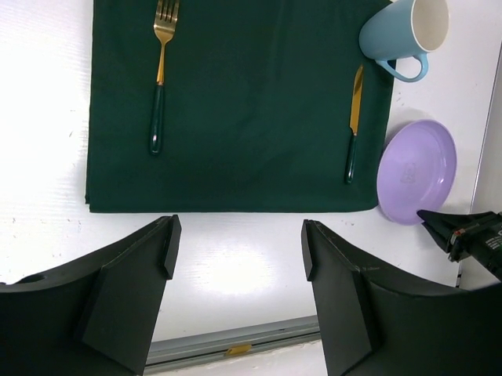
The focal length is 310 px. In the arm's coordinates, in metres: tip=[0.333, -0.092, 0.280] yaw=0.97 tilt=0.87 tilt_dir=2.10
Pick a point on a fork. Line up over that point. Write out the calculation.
Fork: pixel (166, 15)
Spot straight below the gripper: (151, 182)
Offset right in the image ≈ 0.020 m
Offset up in the image ≈ 0.197 m
Image right, in the arm's axes = (cos(yaw), sin(yaw)) = (cos(0.97), sin(0.97)) = (0.565, 0.825)
Image up, in the arm's axes = (-sin(yaw), cos(yaw)) = (-0.825, 0.565)
Move = offset right * image right + offset up * image up = 0.020 * (0.565, 0.825) + 0.197 * (-0.825, 0.565) = (-0.151, 0.128) m
Target = tip + move = (0.333, -0.092) + (-0.151, 0.128) = (0.182, 0.036) m
Distance to move = sqrt((-0.151)^2 + 0.128^2) = 0.198 m
Lined up to begin with (within 0.02 m)? 0.198 >= 0.02, so no
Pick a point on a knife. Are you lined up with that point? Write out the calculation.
Knife: pixel (358, 81)
Spot straight below the gripper: (151, 182)
Offset right in the image ≈ 0.327 m
Offset up in the image ≈ 0.154 m
Image right, in the arm's axes = (cos(yaw), sin(yaw)) = (cos(0.97), sin(0.97)) = (0.565, 0.825)
Image up, in the arm's axes = (-sin(yaw), cos(yaw)) = (-0.825, 0.565)
Move = offset right * image right + offset up * image up = 0.327 * (0.565, 0.825) + 0.154 * (-0.825, 0.565) = (0.058, 0.357) m
Target = tip + move = (0.333, -0.092) + (0.058, 0.357) = (0.391, 0.265) m
Distance to move = sqrt(0.058^2 + 0.357^2) = 0.362 m
Lined up (within 0.02 m)? 0.362 >= 0.02, so no
